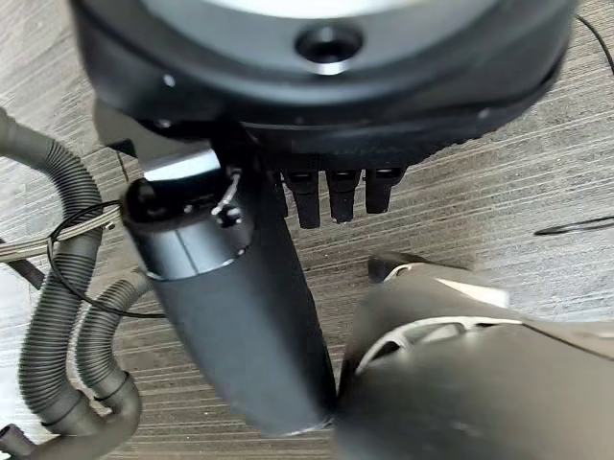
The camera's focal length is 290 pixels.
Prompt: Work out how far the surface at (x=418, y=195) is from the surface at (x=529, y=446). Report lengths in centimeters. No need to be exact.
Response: 55 centimeters

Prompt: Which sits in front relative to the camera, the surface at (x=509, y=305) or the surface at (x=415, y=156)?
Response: the surface at (x=415, y=156)

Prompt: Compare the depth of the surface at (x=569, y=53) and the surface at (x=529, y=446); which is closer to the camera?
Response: the surface at (x=529, y=446)

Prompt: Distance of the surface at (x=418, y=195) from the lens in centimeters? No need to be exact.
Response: 59 centimeters

